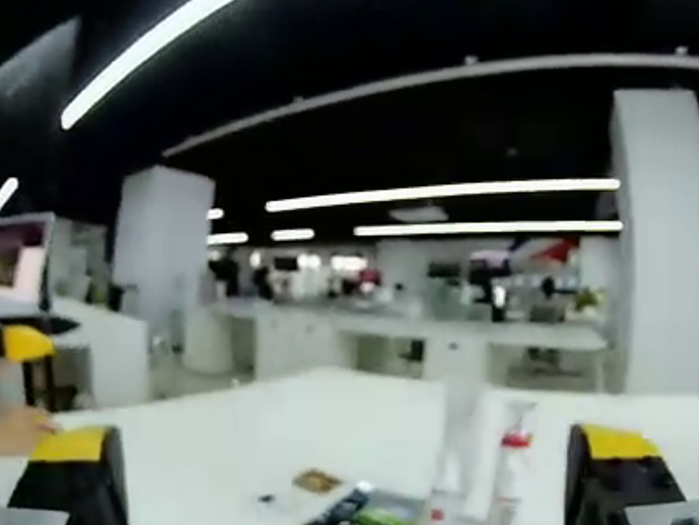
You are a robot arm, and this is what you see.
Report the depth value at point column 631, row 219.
2216 mm
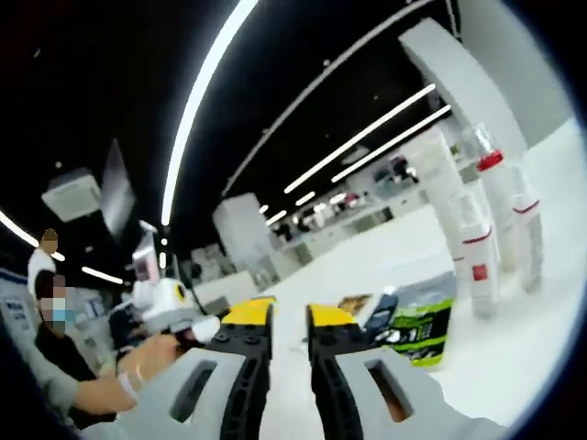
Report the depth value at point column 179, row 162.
2402 mm
